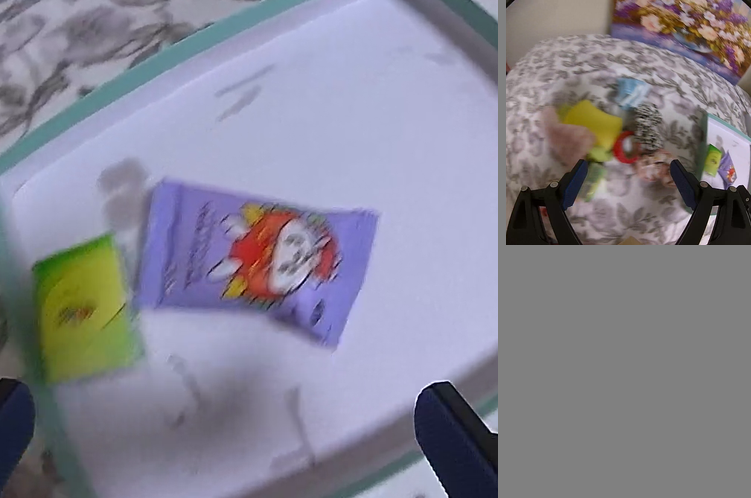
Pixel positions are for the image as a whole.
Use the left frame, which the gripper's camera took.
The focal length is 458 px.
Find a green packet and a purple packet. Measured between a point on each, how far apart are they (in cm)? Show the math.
Green packet: at (86, 312), depth ≈ 19.9 cm
Purple packet: at (257, 268), depth ≈ 19.1 cm
Offset across the image ≈ 7.9 cm
Depth offset = 19.9 − 19.1 = 0.8 cm
Straight-line distance = √(offset across the image² + depth offset²) = √(7.9² + 0.8²) = 7.9 cm
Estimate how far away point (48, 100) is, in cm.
29.2
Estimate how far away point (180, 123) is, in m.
0.251
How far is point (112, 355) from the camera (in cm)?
19.1
